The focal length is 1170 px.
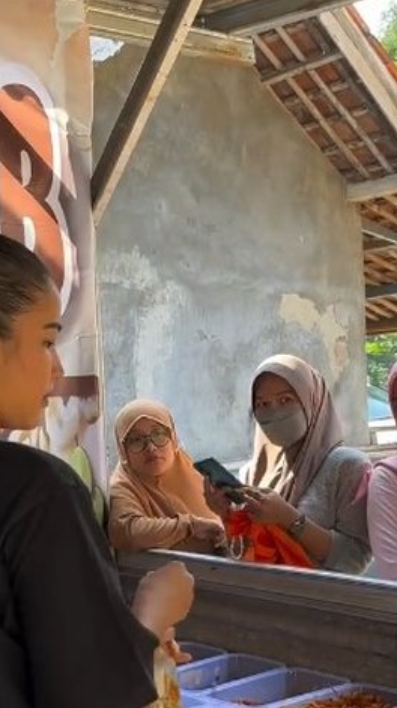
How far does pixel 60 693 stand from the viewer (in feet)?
4.01

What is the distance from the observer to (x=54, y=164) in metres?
3.53

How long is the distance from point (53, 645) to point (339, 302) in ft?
26.5

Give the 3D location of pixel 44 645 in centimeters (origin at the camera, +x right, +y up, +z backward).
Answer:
(-16, -31, -123)

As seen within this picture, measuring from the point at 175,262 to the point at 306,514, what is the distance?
4570 millimetres

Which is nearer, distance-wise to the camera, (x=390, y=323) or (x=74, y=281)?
(x=74, y=281)

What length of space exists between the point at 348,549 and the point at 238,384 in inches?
190

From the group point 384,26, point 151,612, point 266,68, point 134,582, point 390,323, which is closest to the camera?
point 151,612

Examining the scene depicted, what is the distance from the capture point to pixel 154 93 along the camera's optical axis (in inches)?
144

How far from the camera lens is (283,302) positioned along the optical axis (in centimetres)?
870

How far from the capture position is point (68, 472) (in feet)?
4.22

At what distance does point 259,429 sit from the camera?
12.0 ft

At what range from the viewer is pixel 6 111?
3427 millimetres

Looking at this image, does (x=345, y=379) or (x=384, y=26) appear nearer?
(x=345, y=379)

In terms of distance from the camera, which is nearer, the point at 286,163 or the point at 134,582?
the point at 134,582

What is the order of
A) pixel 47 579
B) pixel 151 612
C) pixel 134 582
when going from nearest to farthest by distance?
pixel 47 579
pixel 151 612
pixel 134 582

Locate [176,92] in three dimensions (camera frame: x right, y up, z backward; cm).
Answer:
(-15, 174, -798)

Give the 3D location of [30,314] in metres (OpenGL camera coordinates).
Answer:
(-0.20, 0.05, -1.39)

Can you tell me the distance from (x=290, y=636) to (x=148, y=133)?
527cm

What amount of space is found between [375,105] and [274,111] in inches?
30.7

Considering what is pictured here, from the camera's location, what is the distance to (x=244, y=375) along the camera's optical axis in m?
8.24

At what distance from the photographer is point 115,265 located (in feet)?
24.4

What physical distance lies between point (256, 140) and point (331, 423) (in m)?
5.34
